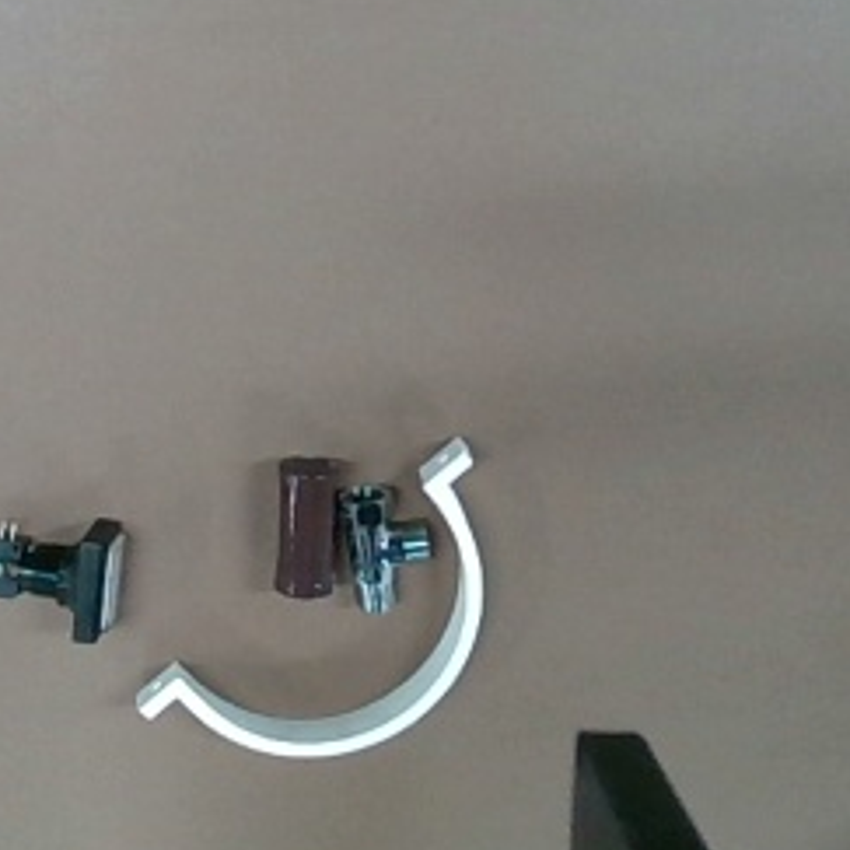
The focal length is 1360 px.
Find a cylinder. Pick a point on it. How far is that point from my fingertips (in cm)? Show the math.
Where the fingertips would meet: pixel (174, 807), depth ≈ 16.4 cm
Cylinder: pixel (306, 473), depth ≈ 62.3 cm
Forward = object depth - fingertip depth = 62.3 - 16.4 = 45.9 cm
Right of the fingertips ≈ 3.2 cm
Down from the fingertips ≈ 2.0 cm
Distance = √(forward² + right² + down²) = √(45.9² + 3.2² + 2.0²) = 46.1 cm
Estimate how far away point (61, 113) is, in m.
0.61
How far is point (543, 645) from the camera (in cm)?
66.3
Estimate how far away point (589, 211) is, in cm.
62.6
